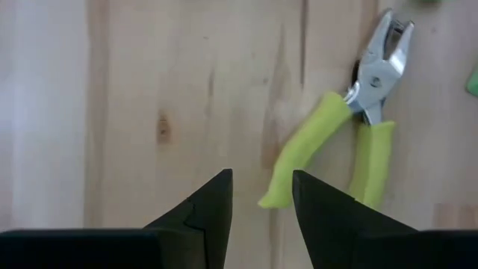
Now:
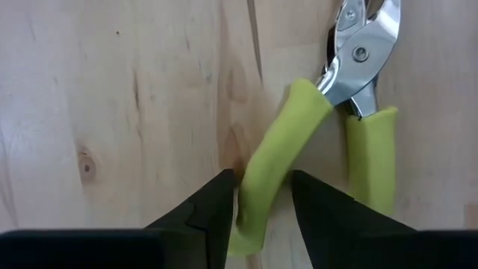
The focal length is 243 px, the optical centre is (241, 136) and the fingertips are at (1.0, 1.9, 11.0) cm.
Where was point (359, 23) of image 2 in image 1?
[377, 61]
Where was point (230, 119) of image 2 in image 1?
[274, 113]
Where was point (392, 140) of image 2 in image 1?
[390, 143]
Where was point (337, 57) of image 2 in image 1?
[358, 81]
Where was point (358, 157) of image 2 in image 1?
[363, 155]
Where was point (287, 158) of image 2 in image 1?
[313, 147]
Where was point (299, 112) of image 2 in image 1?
[328, 113]
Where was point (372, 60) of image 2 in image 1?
[382, 87]
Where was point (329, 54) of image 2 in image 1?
[354, 78]
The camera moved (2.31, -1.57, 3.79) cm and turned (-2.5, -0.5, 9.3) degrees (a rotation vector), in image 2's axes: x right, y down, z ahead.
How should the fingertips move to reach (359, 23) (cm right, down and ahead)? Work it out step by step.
Same point in image 1: (377, 61)
Lens distortion: small
Corrected for the turn = (377, 61) rotated by (2.5, 0.5, -9.3) degrees = (367, 27)
Shift in x = 367 - 359 = 8 px, too small to triangulate
Depth by eye: about 9.2 cm
Right of the camera = (x - centre x) * depth / focal length = (359 - 241) * 9.2 / 243 = 4.5 cm
Down from the camera = (y - centre y) * depth / focal length = (23 - 136) * 9.2 / 243 = -4.3 cm
Offset = (right, down, depth) - fingertips = (4.5, -4.3, 9.2) - (1.0, 1.9, 11.0) = (3.5, -6.2, -1.8) cm
Between the fingers? no
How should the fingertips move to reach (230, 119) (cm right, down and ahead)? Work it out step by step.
Same point in image 1: (274, 113)
Lens distortion: small
Corrected for the turn = (274, 113) rotated by (2.5, 0.5, -9.3) degrees = (271, 97)
Shift in x = 271 - 230 = 41 px
Pixels from centre = 271 - 241 = 30 px
Depth = (focal length * move right - pixels from centre * move ahead) / shift = (243 * 2.31 - 30 * 3.79) / 41 = (561.33 - 113.7) / 41 = 447.63 / 41 = 10.9 cm
Right of the camera = (x - centre x) * depth / focal length = (230 - 241) * 10.9 / 243 = -0.5 cm
Down from the camera = (y - centre y) * depth / focal length = (119 - 136) * 10.9 / 243 = -0.8 cm
Offset = (right, down, depth) - fingertips = (-0.5, -0.8, 10.9) - (1.0, 1.9, 11.0) = (-1.5, -2.7, -0.1) cm
Between the fingers? no
